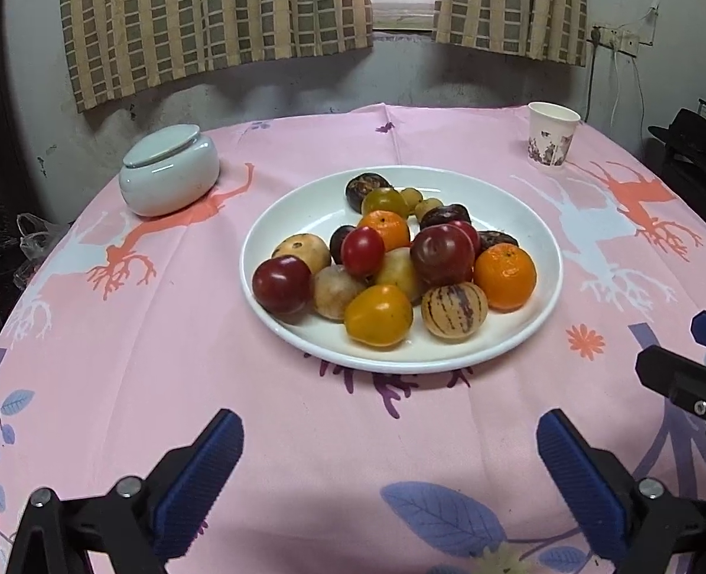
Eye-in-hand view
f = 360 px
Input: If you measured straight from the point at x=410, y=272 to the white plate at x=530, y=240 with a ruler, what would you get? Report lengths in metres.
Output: 0.133 metres or so.
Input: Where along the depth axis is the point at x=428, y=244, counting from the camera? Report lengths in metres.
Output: The camera is 0.215 metres from the point at x=428, y=244.
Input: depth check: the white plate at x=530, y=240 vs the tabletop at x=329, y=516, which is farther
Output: The white plate, I'd say.
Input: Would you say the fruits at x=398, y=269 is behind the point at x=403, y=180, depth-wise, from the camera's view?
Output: no
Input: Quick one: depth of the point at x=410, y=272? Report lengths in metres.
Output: Looks like 0.239 metres.
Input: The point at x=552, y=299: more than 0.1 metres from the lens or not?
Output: yes
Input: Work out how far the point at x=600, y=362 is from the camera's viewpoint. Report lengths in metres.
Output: The point at x=600, y=362 sits about 0.216 metres away.
